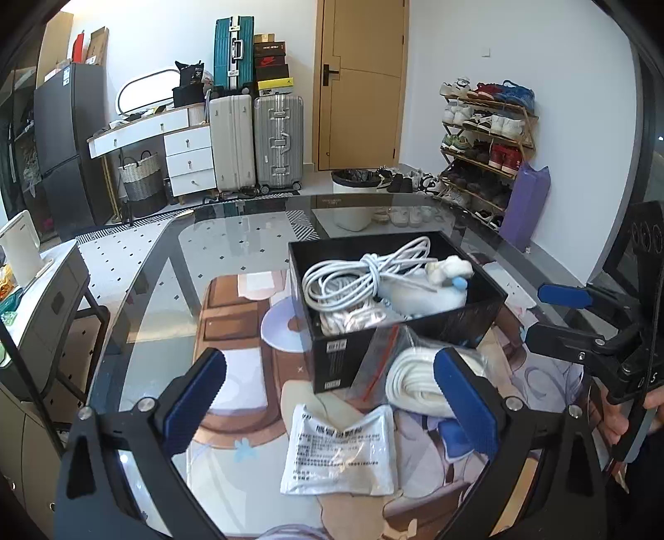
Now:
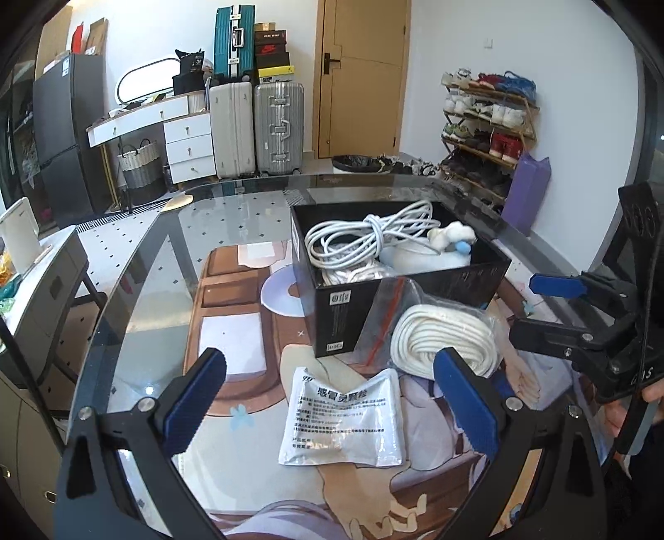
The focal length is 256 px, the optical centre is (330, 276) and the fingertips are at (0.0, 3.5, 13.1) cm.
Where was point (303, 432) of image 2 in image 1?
[303, 465]
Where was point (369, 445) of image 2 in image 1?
[364, 476]
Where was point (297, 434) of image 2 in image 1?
[297, 467]
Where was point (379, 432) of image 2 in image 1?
[373, 464]
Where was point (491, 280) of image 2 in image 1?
[487, 316]
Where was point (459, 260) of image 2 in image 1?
[455, 297]
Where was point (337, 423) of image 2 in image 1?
[334, 456]
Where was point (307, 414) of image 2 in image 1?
[306, 449]
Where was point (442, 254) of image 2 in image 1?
[439, 290]
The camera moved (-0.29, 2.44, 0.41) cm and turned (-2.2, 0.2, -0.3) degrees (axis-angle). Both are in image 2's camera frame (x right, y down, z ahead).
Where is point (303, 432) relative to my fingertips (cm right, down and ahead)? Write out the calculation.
Match in image 1: (303, 465)
Lens distortion: too large to triangulate
Depth by eye ≈ 13.6 cm
Right of the camera ≈ -1.7 cm
Down from the camera ≈ 9.7 cm
Offset = (right, down, depth) − fingertips = (-1.7, 9.7, 13.6) − (0.0, 3.5, 13.1) = (-1.7, 6.2, 0.5) cm
Between the fingers? no
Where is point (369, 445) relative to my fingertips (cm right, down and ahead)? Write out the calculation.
Match in image 1: (364, 476)
Lens distortion: too large to triangulate
Depth by eye ≈ 13.3 cm
Right of the camera ≈ 2.5 cm
Down from the camera ≈ 10.5 cm
Offset = (right, down, depth) − fingertips = (2.5, 10.5, 13.3) − (0.0, 3.5, 13.1) = (2.5, 7.0, 0.2) cm
Between the fingers? no
